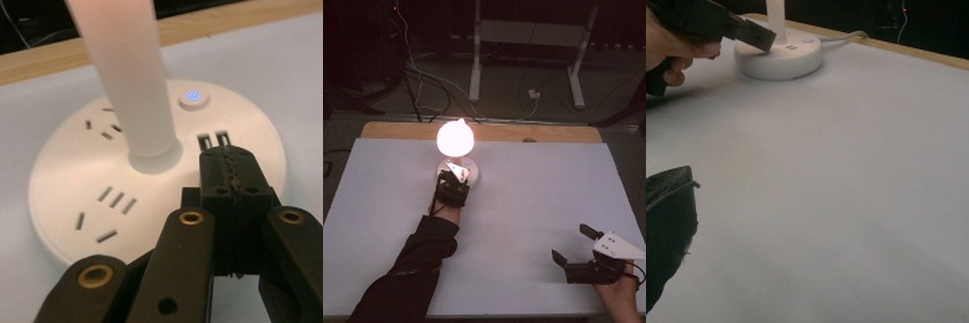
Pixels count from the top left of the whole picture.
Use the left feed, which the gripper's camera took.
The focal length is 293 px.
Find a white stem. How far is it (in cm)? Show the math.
Pixel: (125, 74)
Edge pixels: (103, 82), (161, 56)
Apparent size = √((161 - 103)² + (82 - 56)²) = 64 px
True size ≈ 2.1 cm
Distance from the camera = focal length · true size / apparent size = 293 · 2.1 / 64 = 9.6 cm
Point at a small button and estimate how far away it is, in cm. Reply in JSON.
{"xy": [193, 99], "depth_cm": 15.3}
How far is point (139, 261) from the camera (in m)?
0.07
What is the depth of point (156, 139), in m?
0.12
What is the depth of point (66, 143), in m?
0.14
